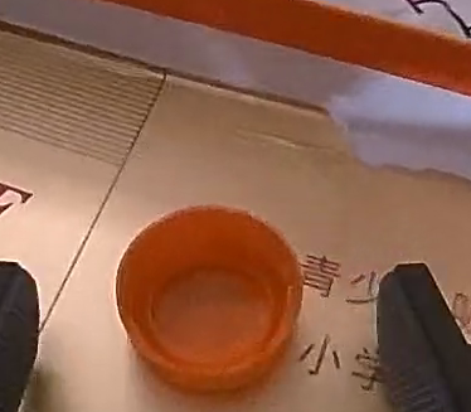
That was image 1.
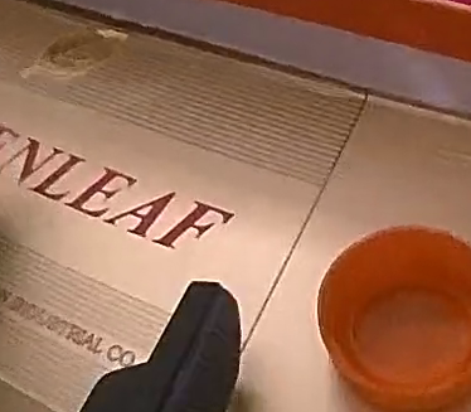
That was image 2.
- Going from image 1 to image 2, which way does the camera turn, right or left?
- Left
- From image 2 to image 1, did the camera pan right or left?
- Right
